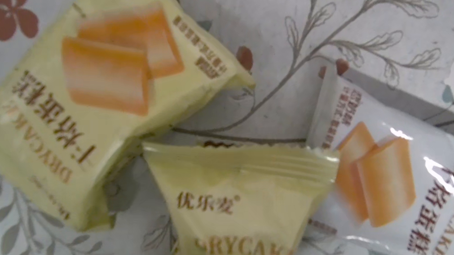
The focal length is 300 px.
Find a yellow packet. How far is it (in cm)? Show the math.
Location: (123, 67)
Edge pixels: (17, 186), (189, 17)
Size in pixels = √((189 − 17)² + (186 − 17)²) = 241 px
True size ≈ 6.4 cm
Distance from the camera = focal length × true size ÷ size in pixels = 300 × 6.4 ÷ 241 = 8.0 cm
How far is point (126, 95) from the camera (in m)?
0.076
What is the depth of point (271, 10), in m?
0.100
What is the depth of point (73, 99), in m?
0.076
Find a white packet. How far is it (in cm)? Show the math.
Location: (431, 198)
Edge pixels: (386, 251), (438, 128)
Size in pixels = √((438 − 386)² + (251 − 128)²) = 134 px
True size ≈ 4.0 cm
Distance from the camera = focal length × true size ÷ size in pixels = 300 × 4.0 ÷ 134 = 9.0 cm
